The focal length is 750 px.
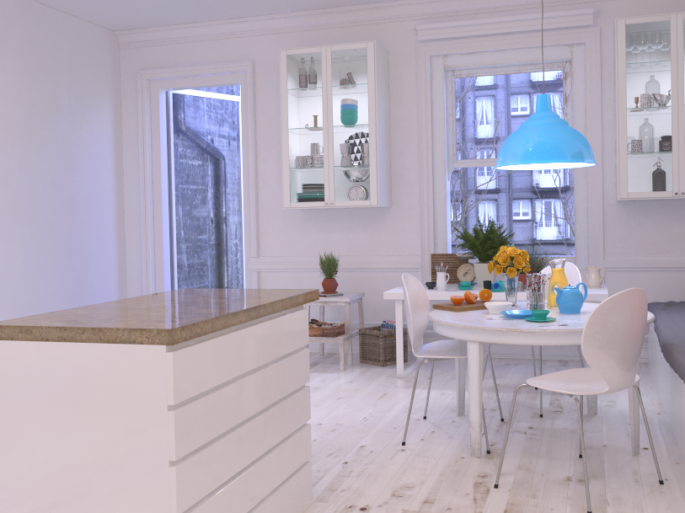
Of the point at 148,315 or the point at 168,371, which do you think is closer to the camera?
the point at 168,371

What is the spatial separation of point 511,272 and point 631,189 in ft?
5.95

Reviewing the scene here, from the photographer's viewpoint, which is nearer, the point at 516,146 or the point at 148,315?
the point at 148,315

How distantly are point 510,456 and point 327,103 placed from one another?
3408mm

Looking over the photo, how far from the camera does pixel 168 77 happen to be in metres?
6.87

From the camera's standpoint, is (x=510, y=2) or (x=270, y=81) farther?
(x=270, y=81)

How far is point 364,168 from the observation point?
591 cm

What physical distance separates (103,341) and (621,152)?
4244 millimetres

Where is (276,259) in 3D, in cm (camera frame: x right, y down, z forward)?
(-58, 2, 662)

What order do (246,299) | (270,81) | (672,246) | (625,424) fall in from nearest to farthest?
(246,299) < (625,424) < (672,246) < (270,81)

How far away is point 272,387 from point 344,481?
0.78 m

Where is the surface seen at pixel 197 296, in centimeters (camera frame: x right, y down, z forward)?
(-58, 16, 302)

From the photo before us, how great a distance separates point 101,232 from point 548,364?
159 inches

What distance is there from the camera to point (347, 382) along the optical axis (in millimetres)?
5238

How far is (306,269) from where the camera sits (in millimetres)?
6530

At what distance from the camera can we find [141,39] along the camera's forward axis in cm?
693

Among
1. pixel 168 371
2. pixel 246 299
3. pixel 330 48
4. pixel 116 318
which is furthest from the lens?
pixel 330 48

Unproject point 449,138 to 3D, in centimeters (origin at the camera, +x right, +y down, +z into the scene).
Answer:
(90, -99, 621)

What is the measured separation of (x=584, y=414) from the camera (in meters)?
4.24

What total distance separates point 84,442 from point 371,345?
3.79 m

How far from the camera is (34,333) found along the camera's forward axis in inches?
88.1

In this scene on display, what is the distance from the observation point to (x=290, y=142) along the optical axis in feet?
20.0

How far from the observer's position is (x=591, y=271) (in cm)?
519
